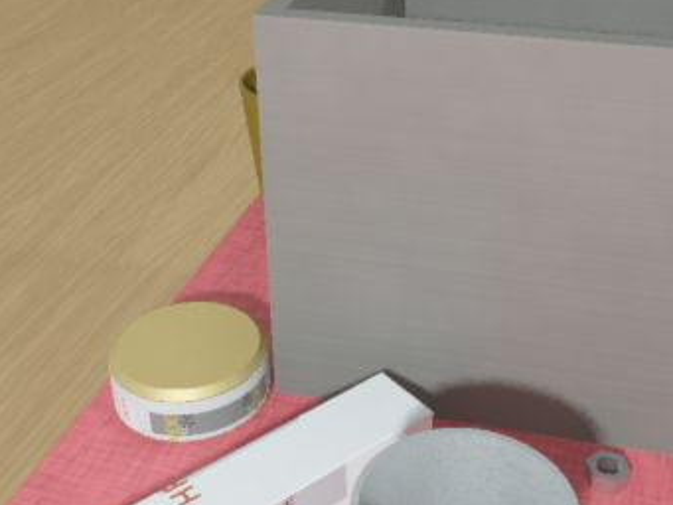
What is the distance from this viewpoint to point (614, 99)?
1.411 feet

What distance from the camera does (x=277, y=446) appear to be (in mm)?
480

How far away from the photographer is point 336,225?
503 mm

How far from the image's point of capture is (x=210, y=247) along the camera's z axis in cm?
184.3

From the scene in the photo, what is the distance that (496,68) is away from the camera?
0.437 metres

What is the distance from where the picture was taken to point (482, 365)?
52.5 centimetres

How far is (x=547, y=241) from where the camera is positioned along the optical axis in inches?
18.74

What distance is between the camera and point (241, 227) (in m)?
0.724

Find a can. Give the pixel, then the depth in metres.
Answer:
(190, 371), 0.534 metres

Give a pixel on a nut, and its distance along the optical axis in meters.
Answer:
(610, 466), 0.512 meters
